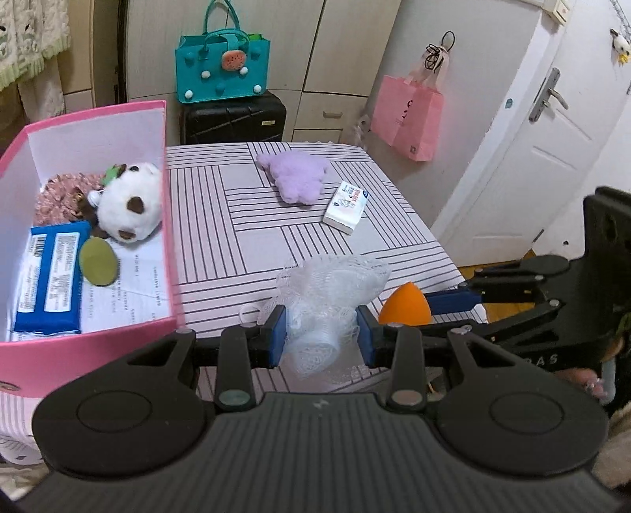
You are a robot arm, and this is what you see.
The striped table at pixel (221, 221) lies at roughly 32.9 cm from the camera.
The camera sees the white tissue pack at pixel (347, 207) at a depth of 37.0 cm.
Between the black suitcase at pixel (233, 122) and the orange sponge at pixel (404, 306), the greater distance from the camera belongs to the black suitcase.
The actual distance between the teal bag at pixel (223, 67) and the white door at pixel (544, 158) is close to 122.3 cm.
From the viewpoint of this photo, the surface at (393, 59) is 107.4 cm away.
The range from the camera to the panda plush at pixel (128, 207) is 22.5 cm.
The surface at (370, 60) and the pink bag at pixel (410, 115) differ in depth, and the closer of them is the pink bag at pixel (410, 115).
